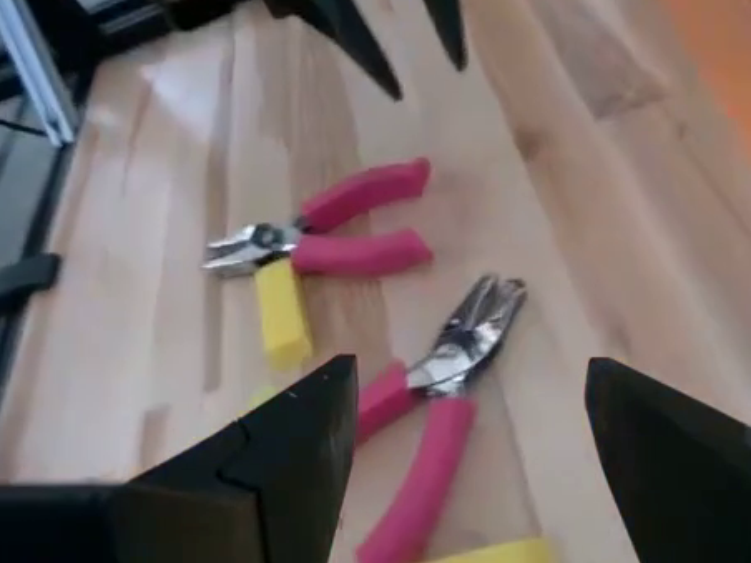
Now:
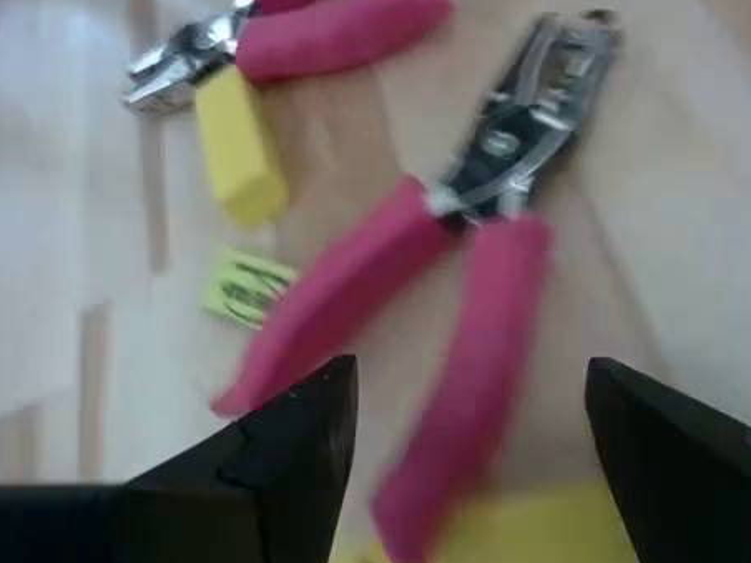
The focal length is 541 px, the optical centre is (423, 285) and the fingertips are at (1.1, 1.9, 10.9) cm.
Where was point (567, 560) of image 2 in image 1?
out of view
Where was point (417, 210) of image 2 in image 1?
[401, 384]
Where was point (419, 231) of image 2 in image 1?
[399, 395]
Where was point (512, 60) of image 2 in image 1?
[463, 300]
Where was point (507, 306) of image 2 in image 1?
[446, 448]
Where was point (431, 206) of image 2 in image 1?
[408, 380]
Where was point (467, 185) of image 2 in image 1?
[430, 370]
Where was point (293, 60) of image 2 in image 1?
[330, 266]
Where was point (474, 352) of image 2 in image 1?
[425, 472]
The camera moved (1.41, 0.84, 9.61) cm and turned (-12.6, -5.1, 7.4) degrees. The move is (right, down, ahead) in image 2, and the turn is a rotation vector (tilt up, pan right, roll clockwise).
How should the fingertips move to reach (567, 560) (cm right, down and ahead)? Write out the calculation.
Match in image 1: out of view, so can't triangulate
Depth by eye ≈ 10.0 cm
Right of the camera = (x - centre x) * depth / focal length = (567 - 423) * 10.0 / 541 = 2.7 cm
Down from the camera = (y - centre y) * depth / focal length = (560 - 285) * 10.0 / 541 = 5.1 cm
Offset = (right, down, depth) - fingertips = (2.7, 5.1, 10.0) - (1.1, 1.9, 10.9) = (1.6, 3.2, -0.9) cm
If I closed now, would that point be between the fingertips? no
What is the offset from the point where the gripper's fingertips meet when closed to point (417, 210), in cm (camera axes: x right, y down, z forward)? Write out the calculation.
Match in image 1: (401, 384)
Lens distortion: small
Without the rotation = (401, 384) rotated by (12.6, 5.1, -7.4) degrees = (454, 263)
Shift in y = 263 - 210 = 53 px
Pixels from centre = 263 - 285 = -22 px
Depth = (focal length * move down - pixels from centre * move ahead) / shift = (541 * 0.84 - (-22) * 9.61) / 53 = (454.44 - (-211.42)) / 53 = 665.86 / 53 = 12.6 cm
Right of the camera = (x - centre x) * depth / focal length = (417 - 423) * 12.6 / 541 = -0.1 cm
Down from the camera = (y - centre y) * depth / focal length = (210 - 285) * 12.6 / 541 = -1.7 cm
Offset = (right, down, depth) - fingertips = (-0.1, -1.7, 12.6) - (1.1, 1.9, 10.9) = (-1.2, -3.6, 1.7) cm
If I closed now, would that point be between the fingertips? no
